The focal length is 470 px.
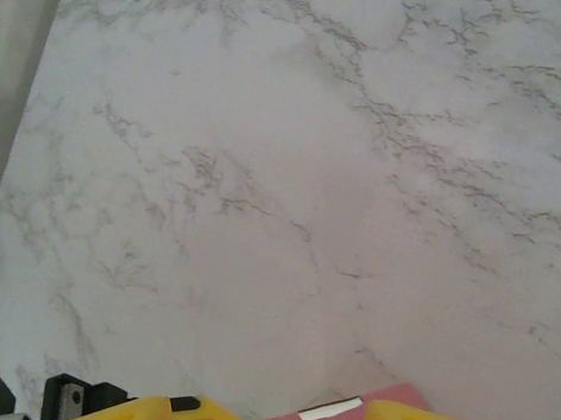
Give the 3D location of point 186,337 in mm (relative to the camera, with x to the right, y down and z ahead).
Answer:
(-64, 87, 312)

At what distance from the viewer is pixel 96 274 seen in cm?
38.4

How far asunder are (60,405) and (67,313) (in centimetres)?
21.1

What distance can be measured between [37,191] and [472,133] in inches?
16.39

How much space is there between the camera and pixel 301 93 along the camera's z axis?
294 millimetres

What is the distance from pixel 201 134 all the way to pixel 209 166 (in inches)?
1.08

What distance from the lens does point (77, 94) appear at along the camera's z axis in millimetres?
456

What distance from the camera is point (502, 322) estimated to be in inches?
8.04

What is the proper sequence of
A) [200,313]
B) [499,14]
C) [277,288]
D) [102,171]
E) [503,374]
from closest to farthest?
[503,374] < [499,14] < [277,288] < [200,313] < [102,171]

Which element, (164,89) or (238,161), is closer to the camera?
(238,161)

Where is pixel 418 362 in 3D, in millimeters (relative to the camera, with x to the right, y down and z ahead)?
(66, 73, 221)

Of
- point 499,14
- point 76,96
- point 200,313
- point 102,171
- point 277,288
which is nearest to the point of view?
point 499,14

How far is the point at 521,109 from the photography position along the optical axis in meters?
0.22

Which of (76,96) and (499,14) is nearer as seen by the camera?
(499,14)

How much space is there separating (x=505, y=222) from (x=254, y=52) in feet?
0.65

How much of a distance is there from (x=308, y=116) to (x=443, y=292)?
0.430 ft

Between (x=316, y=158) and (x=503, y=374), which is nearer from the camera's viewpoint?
(x=503, y=374)

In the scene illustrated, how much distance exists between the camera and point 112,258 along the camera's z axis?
1.234ft

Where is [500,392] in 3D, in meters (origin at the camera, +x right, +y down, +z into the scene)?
(0.095, 0.079, 0.199)

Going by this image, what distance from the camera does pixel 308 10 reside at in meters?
0.30

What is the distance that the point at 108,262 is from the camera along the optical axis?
0.38m

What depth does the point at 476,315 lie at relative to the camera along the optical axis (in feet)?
0.69

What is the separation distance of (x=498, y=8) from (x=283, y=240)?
16.1 cm
